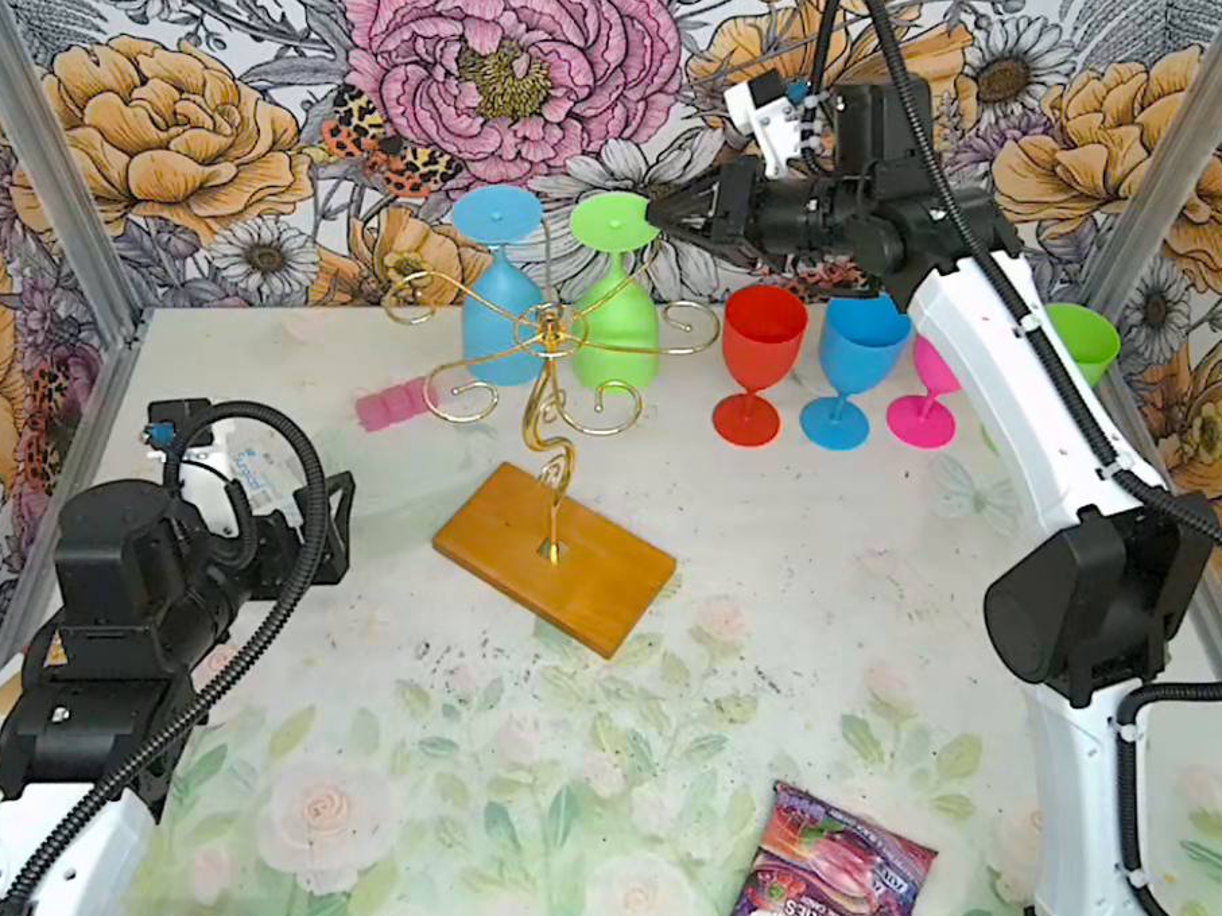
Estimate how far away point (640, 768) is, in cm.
88.9
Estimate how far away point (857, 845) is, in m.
0.82
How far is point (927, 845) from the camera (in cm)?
83.7
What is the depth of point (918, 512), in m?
1.06
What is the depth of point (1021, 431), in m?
0.60
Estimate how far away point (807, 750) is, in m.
0.90
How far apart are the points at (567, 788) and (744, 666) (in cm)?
20.1
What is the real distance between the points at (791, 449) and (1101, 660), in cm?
53.8
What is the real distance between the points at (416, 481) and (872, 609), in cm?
48.1
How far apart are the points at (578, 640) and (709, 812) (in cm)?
19.1
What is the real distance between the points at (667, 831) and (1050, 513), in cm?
44.8
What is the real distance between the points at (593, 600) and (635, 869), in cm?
24.2
